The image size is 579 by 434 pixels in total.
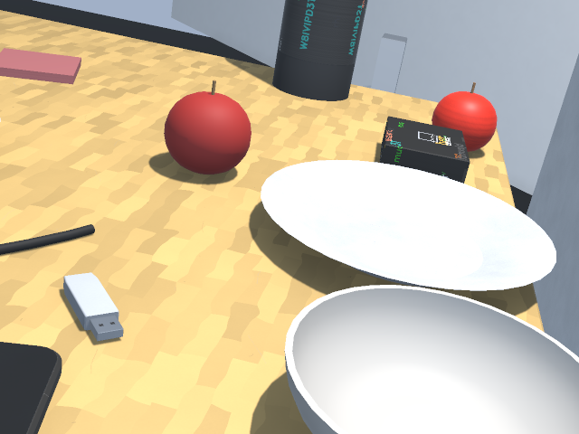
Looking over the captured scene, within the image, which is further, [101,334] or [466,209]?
[466,209]

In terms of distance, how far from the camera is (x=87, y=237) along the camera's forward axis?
1.359 feet

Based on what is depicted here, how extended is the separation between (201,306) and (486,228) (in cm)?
22.8

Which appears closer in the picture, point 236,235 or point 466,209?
point 236,235

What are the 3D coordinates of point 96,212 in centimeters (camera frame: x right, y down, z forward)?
(-11.9, -0.3, 44.5)

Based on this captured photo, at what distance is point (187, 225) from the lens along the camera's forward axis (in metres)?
0.45

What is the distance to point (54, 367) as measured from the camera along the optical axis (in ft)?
0.96

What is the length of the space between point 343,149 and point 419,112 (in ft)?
0.66

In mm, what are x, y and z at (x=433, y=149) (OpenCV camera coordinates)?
(117, -55, 587)

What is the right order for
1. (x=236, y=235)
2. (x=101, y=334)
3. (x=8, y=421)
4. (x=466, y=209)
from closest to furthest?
1. (x=8, y=421)
2. (x=101, y=334)
3. (x=236, y=235)
4. (x=466, y=209)

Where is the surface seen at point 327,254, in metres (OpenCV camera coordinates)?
(0.021, 0.021, 0.397)

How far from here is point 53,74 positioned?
26.76 inches

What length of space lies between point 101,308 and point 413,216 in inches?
9.98

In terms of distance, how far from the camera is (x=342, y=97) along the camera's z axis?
79.8 centimetres

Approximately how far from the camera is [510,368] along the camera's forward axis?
0.33 meters

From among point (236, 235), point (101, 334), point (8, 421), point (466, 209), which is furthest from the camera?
point (466, 209)

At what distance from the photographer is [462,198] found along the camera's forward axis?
0.53 metres

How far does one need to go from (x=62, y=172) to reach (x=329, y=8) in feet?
1.21

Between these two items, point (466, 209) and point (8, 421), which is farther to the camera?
point (466, 209)

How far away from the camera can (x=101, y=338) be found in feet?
1.06

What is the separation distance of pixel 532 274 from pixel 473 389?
119 mm

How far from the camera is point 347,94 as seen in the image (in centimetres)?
81.0

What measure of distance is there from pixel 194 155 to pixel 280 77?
12.36 inches
